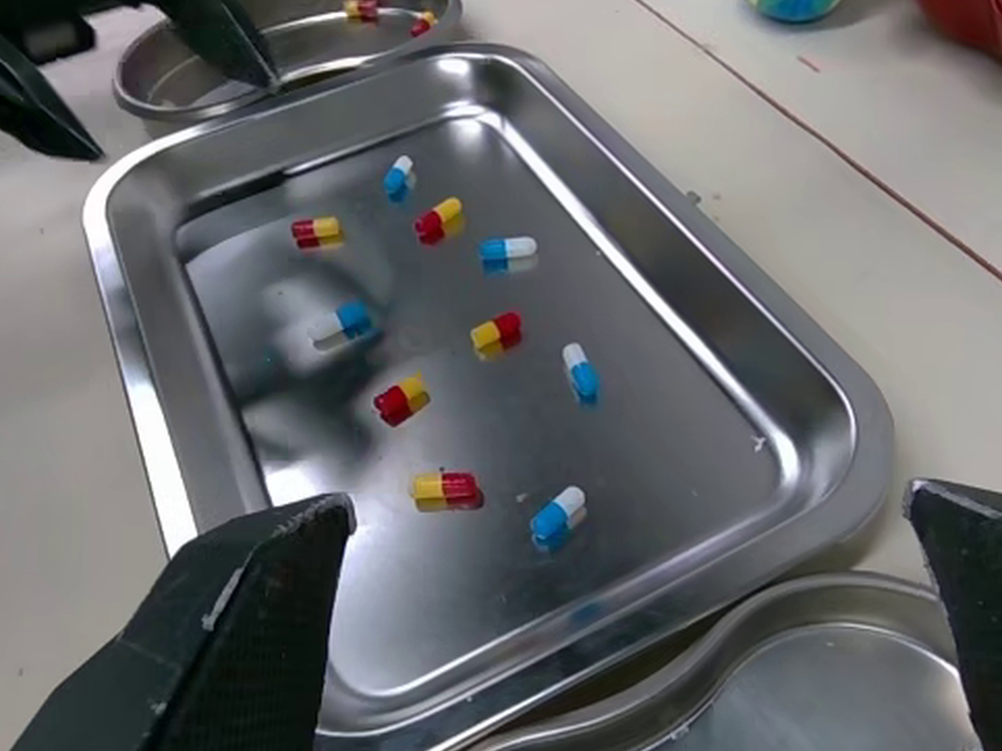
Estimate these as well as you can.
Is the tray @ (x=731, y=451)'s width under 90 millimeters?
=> No
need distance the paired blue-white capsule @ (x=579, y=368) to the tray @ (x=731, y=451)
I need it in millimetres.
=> 59
